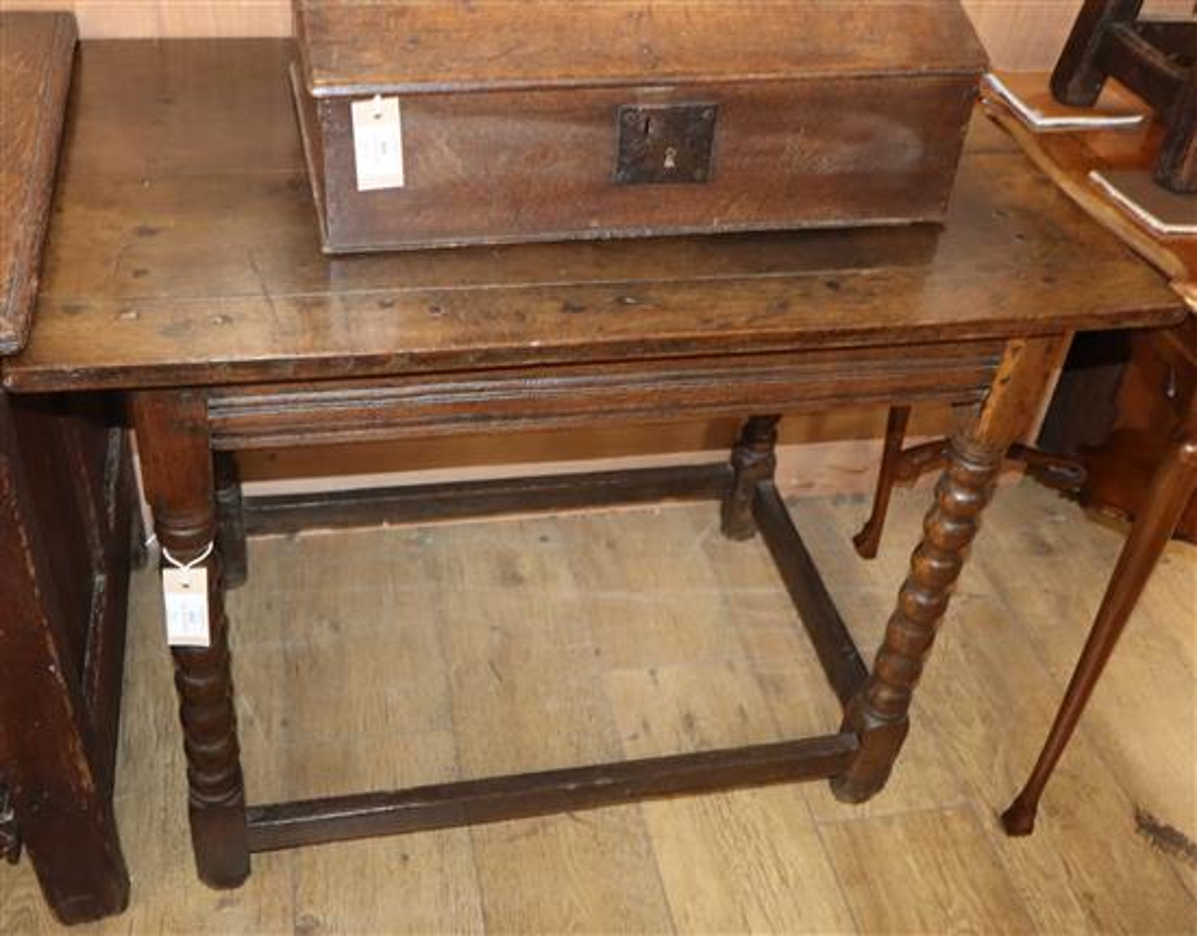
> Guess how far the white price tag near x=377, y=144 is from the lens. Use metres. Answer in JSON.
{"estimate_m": 1.938}
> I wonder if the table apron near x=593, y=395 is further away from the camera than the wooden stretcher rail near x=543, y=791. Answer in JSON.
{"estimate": false}
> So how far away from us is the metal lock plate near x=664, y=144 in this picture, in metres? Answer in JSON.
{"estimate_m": 2.002}
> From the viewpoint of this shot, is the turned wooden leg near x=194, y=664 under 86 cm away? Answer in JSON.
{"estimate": false}
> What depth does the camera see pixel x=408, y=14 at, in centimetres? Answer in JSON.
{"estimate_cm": 194.9}
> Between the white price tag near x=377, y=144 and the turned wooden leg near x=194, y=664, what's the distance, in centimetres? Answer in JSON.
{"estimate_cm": 57.9}
